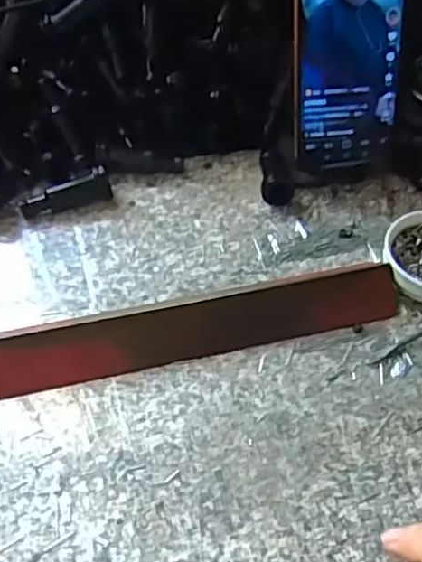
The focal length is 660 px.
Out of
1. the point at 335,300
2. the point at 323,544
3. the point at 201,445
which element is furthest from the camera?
the point at 335,300

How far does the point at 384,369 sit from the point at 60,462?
0.678ft

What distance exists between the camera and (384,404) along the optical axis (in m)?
0.392

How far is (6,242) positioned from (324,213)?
23.6cm

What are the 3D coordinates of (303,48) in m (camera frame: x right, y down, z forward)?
(0.064, -0.158, 0.470)

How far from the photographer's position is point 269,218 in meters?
0.504

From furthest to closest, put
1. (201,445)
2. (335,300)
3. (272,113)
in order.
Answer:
1. (272,113)
2. (335,300)
3. (201,445)

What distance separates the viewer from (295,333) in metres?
0.428

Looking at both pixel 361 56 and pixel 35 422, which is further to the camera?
pixel 361 56

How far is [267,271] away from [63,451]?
0.187 m

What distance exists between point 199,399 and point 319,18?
26.9 cm

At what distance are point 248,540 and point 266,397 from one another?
0.299 ft

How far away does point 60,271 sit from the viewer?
0.474m

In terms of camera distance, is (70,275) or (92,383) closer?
(92,383)

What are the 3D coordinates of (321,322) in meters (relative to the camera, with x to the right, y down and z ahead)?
(0.073, 0.027, 0.431)

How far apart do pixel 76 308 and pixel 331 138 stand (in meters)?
0.226

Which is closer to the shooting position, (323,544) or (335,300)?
(323,544)

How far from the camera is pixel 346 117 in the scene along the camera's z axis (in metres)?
0.497

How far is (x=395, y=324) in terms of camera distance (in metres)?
0.432

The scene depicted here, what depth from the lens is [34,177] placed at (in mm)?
525

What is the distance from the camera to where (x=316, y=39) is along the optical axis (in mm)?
469

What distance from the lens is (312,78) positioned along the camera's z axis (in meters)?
0.479

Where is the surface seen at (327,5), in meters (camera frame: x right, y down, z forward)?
(0.079, -0.183, 0.460)
